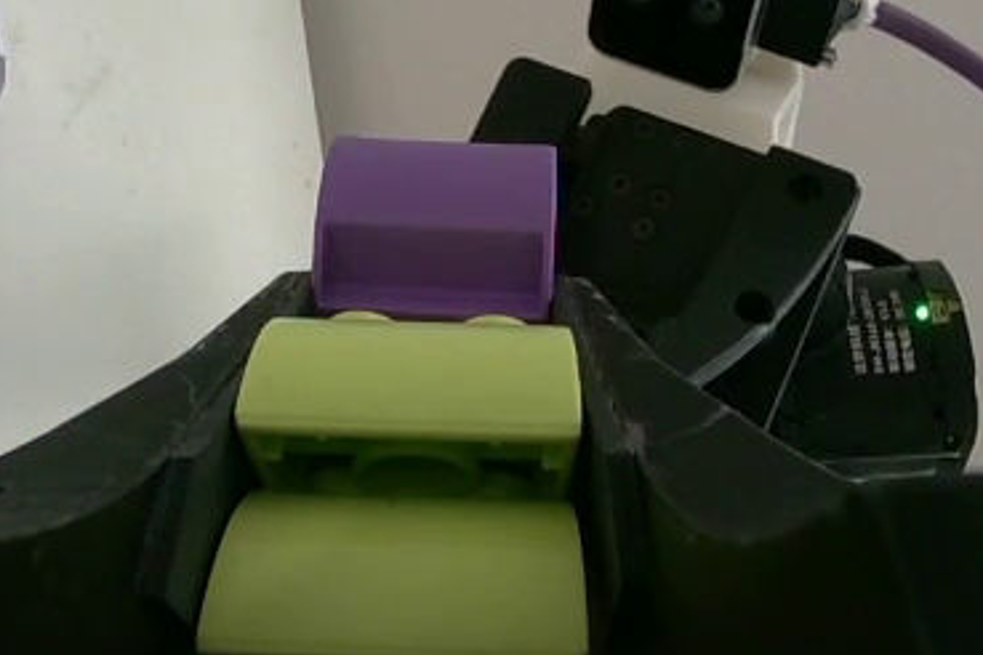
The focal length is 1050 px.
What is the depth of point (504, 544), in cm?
9.2
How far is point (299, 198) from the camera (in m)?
0.715
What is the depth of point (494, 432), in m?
0.097
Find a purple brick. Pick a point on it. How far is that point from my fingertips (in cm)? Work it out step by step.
Where the fingertips would meet: at (449, 296), depth: about 14.9 cm
Purple brick: at (438, 227), depth: about 14.3 cm
Forward = object depth - fingertip depth = 14.3 - 14.9 = -0.6 cm
Right of the fingertips: about -0.1 cm
Down from the fingertips: about -1.0 cm
Straight-line distance = sqrt(forward^2 + right^2 + down^2) = sqrt((-0.6)^2 + (-0.1)^2 + (-1.0)^2) = 1.2 cm
